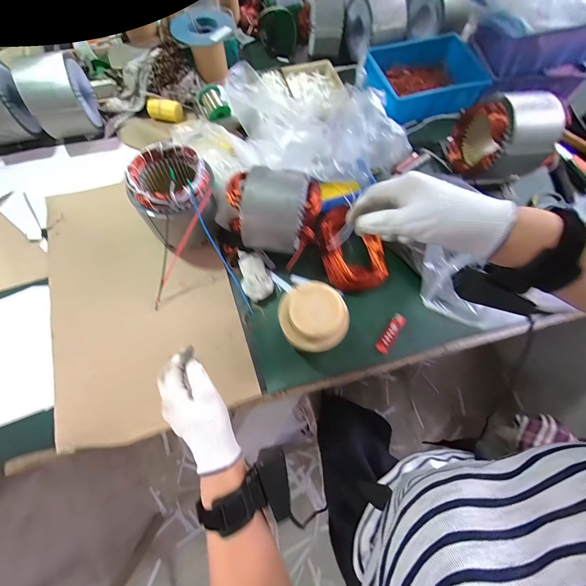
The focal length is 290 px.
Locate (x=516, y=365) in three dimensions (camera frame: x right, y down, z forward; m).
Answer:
(1.095, 0.353, 1.402)

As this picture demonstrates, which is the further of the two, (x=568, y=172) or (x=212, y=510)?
(x=568, y=172)

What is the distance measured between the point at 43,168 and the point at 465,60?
3.989 ft

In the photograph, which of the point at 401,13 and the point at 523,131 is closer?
the point at 523,131

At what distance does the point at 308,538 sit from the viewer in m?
1.161

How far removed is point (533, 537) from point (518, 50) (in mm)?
1047

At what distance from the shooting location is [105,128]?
0.754 meters

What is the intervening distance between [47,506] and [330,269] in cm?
154.2

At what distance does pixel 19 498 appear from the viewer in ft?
3.859

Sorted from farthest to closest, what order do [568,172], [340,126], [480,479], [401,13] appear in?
1. [568,172]
2. [401,13]
3. [340,126]
4. [480,479]

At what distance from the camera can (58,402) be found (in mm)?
510

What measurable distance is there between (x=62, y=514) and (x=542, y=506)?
1670 mm

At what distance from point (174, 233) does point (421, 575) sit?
555 mm

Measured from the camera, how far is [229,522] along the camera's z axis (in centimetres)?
28.2

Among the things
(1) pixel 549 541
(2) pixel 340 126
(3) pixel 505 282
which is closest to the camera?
(1) pixel 549 541

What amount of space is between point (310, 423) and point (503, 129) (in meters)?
0.998

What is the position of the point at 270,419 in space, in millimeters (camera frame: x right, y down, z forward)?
(-85, 473, 1072)

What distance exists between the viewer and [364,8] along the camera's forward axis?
77.2cm

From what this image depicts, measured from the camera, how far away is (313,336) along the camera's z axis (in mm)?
450

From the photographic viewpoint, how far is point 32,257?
62.3cm

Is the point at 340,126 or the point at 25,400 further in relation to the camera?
the point at 340,126

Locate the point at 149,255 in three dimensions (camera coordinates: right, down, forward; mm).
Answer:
(-316, -84, 630)

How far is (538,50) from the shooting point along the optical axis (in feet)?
2.401
